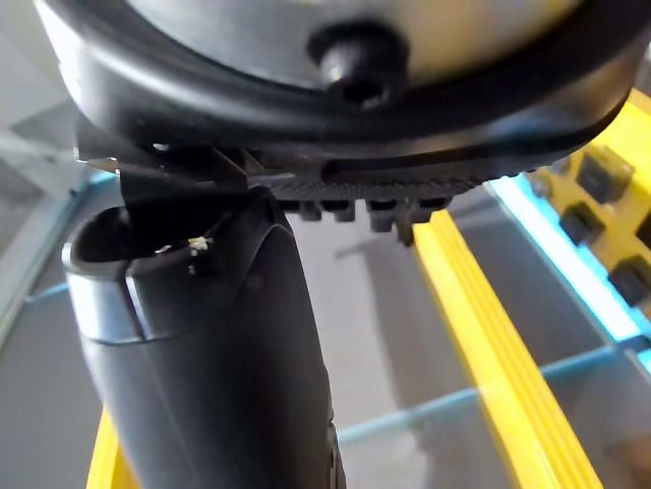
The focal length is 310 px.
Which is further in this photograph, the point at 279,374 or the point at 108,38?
the point at 279,374

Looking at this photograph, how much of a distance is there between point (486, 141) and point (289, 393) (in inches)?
2.63

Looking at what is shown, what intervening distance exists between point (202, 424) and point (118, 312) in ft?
0.08

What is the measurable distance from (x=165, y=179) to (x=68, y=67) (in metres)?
0.02

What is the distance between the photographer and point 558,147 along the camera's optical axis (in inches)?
2.40

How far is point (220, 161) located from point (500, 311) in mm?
466

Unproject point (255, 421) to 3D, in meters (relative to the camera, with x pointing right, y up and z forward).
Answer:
(-0.015, -0.034, 0.062)

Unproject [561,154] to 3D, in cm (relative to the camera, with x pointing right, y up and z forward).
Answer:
(4.8, 2.0, 6.4)

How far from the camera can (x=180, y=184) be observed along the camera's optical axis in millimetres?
64

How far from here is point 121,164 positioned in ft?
0.20

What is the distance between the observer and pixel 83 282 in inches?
2.01

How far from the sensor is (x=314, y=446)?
0.08 metres

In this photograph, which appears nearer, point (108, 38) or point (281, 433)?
point (108, 38)

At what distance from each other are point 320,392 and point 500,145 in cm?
7.7

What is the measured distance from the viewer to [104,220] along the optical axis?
0.07 meters

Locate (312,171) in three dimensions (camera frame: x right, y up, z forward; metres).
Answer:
(-0.004, 0.017, 0.068)

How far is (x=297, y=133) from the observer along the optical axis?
5.3cm

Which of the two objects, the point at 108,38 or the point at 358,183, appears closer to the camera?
the point at 108,38

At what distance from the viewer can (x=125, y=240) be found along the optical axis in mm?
65

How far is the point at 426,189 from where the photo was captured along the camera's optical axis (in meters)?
0.07

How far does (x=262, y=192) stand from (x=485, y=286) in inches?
18.14
